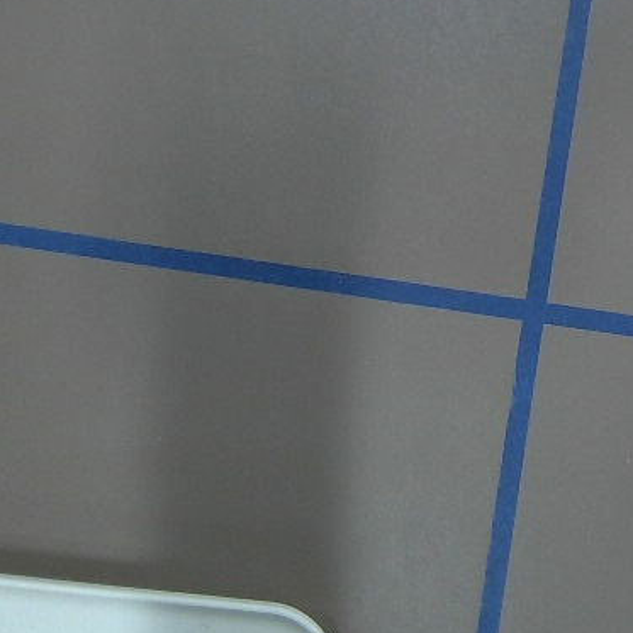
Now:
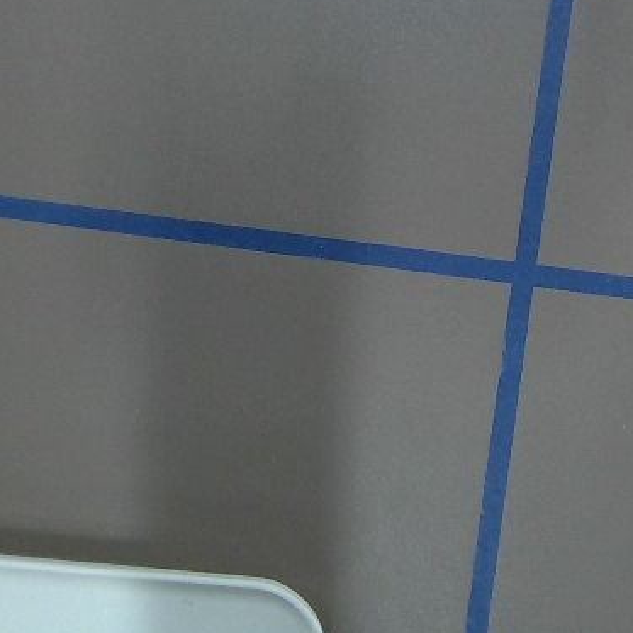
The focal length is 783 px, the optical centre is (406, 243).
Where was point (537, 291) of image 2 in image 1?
[547, 328]
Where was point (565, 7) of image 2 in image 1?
[577, 57]
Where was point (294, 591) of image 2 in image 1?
[307, 616]
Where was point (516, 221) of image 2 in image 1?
[528, 260]
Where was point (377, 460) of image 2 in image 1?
[390, 490]
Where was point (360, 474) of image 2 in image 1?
[373, 503]
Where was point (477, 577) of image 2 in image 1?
[485, 605]
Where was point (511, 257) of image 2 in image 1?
[522, 295]
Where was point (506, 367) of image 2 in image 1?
[516, 401]
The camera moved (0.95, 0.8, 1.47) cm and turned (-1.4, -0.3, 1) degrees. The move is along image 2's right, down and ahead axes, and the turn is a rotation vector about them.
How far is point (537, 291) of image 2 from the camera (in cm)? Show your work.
In image 1: (547, 328)
Lens distortion: small
Without the rotation = (547, 328) rotated by (1.4, 0.3, -1) degrees = (552, 306)
Disparity in x = 552 - 537 = 15 px
Pixels from centre = 552 - 406 = 146 px
Depth = (focal length × move right - pixels from centre × move ahead) / disparity = (783 × 0.95 - 146 × 1.47) / 15 = (743.85 - 214.62) / 15 = 529.23 / 15 = 35.3 cm
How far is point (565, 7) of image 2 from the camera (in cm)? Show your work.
In image 1: (577, 57)
Lens distortion: small
Without the rotation = (577, 57) rotated by (1.4, 0.3, -1) degrees = (579, 33)
Disparity in y = 33 - 7 = 26 px
Pixels from centre = 33 - 243 = -210 px
Depth = (focal length × move down - pixels from centre × move ahead) / disparity = (783 × 0.8 - (-210) × 1.47) / 26 = (626.4 - (-308.7)) / 26 = 935.1 / 26 = 36.0 cm
